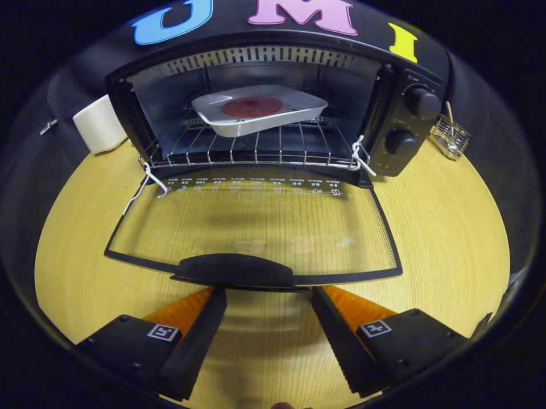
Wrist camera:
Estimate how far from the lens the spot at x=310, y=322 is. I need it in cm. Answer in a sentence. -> The camera's distance to the spot at x=310, y=322 comes out to 12.3 cm.
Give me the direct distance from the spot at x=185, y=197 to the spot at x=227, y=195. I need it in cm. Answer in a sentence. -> The Euclidean distance from the spot at x=185, y=197 to the spot at x=227, y=195 measures 5.4 cm.
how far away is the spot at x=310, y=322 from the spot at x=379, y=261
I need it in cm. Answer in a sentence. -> A string stretched from the spot at x=379, y=261 to the spot at x=310, y=322 would measure 9.6 cm.
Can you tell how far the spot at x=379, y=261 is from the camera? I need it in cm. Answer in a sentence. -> The spot at x=379, y=261 lies at roughly 15.8 cm from the camera.
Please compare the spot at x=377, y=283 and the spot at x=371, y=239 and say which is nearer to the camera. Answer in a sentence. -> Measured from the camera, the closer of the spot at x=377, y=283 and the spot at x=371, y=239 is the spot at x=377, y=283.
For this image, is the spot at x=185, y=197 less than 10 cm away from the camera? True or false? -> False
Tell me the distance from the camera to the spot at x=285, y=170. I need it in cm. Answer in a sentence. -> From the viewpoint of this photo, the spot at x=285, y=170 is 24.2 cm away.
